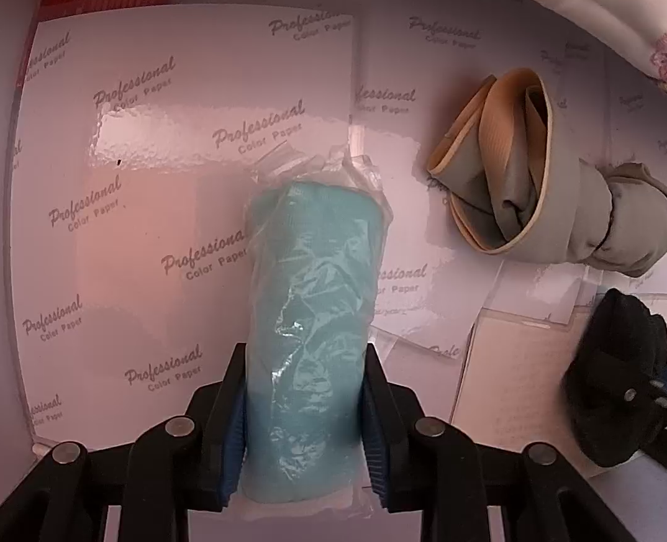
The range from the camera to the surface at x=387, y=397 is 3 in.
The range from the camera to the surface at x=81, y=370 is 5 in.
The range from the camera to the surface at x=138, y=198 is 5 in.
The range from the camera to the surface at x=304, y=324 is 4 in.
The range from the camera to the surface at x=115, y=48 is 4 in.
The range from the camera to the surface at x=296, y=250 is 4 in.
